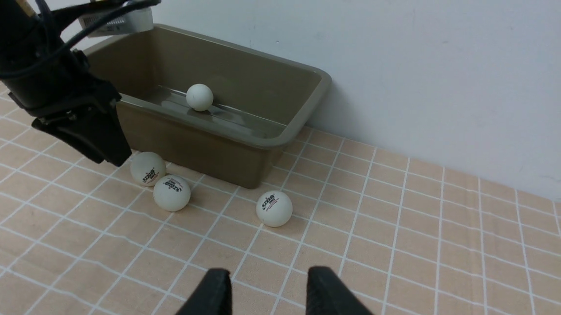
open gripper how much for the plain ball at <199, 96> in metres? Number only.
0.039
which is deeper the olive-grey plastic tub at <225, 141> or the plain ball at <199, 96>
plain ball
